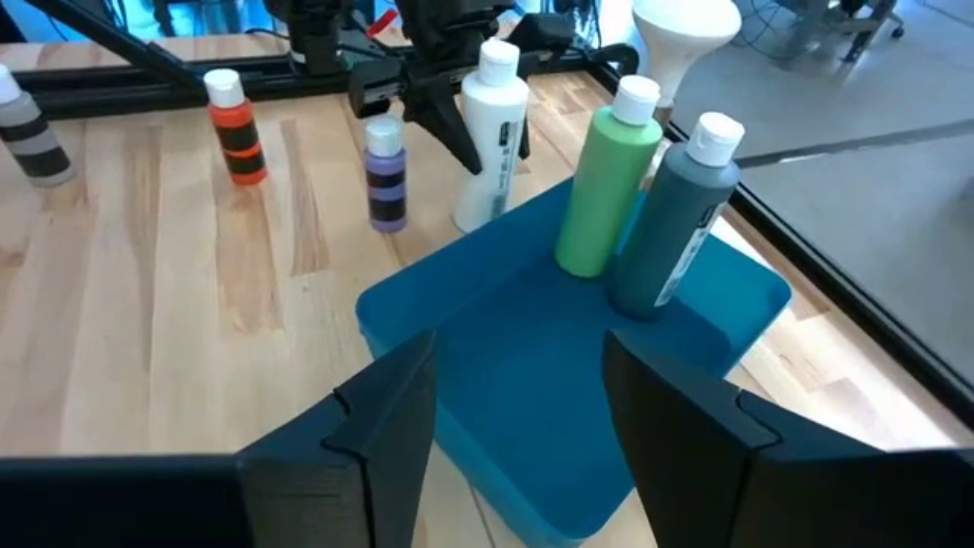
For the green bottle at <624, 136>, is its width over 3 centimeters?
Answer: Yep.
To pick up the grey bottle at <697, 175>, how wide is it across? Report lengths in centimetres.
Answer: About 4.6 centimeters across.
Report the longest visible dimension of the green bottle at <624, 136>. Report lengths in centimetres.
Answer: Maybe 16.3 centimeters.
